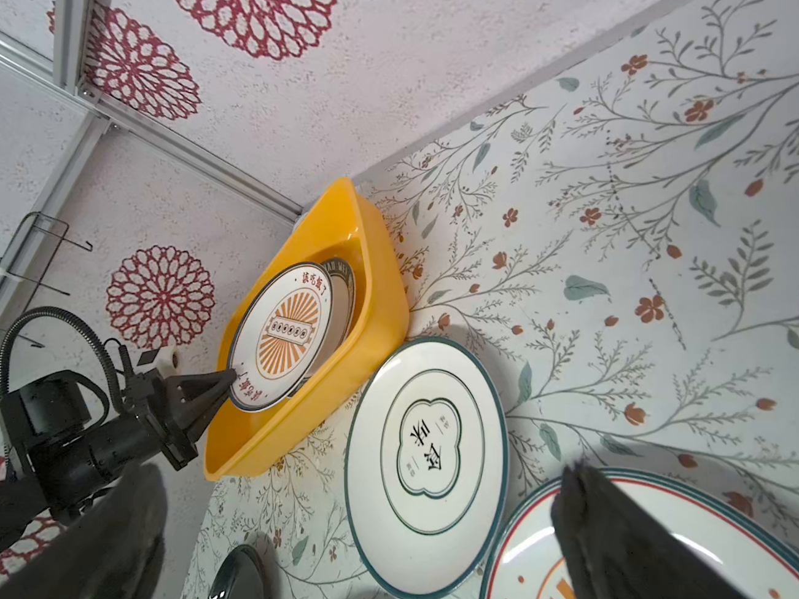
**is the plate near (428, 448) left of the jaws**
no

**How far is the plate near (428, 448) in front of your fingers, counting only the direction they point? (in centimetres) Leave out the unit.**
17.8

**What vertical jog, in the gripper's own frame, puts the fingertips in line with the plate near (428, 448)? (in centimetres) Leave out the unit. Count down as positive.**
20.3

